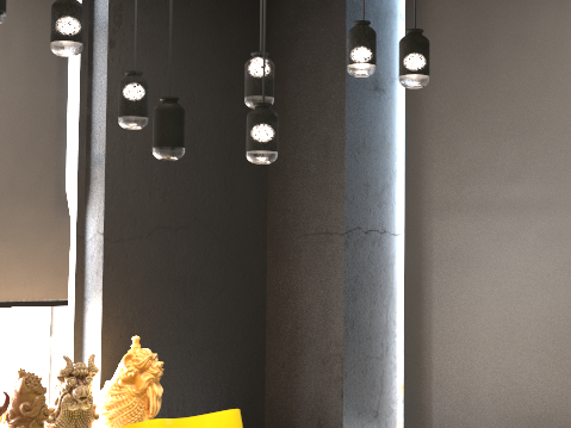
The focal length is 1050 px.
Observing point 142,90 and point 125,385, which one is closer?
point 142,90

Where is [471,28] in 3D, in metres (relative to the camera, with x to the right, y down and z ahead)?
(1.00, -1.00, 5.67)

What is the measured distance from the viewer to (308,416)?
5.96 m

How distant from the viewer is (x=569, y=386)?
202 inches

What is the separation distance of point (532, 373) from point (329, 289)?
1189 millimetres

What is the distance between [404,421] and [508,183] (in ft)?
4.93

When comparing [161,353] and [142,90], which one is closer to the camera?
[142,90]

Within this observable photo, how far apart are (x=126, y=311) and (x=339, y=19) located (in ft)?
6.52

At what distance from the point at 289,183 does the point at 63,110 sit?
136cm

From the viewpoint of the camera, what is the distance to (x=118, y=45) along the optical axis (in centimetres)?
567

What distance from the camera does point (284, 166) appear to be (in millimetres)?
6193

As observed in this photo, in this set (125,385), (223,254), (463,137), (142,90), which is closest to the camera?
(142,90)

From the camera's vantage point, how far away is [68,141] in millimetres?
5839

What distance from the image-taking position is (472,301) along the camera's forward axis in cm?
561

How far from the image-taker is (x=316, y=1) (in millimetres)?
6009

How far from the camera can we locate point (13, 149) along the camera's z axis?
5.52m

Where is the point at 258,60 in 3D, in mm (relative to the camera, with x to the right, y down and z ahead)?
(-113, -634, 4323)

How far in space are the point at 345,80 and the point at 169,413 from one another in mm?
2075

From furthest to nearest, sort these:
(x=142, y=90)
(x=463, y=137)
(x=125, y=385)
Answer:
1. (x=463, y=137)
2. (x=125, y=385)
3. (x=142, y=90)

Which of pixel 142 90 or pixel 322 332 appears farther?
pixel 322 332

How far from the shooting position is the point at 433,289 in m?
5.83

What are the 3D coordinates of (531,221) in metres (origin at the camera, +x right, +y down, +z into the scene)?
(1.23, 0.03, 5.33)

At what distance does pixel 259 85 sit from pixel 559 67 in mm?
1731
